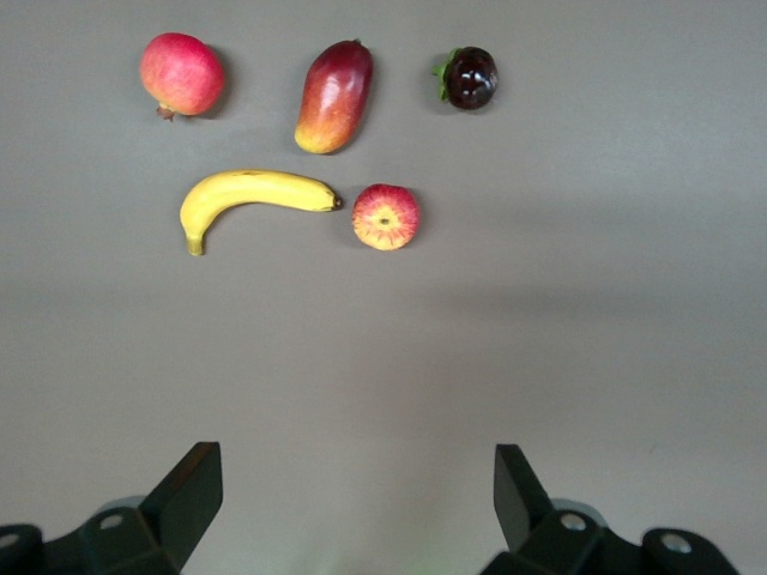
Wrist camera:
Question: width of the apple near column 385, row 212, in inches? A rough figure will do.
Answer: around 3 inches

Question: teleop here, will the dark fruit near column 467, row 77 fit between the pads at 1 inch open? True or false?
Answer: false

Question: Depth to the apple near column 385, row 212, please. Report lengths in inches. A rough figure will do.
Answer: around 19 inches

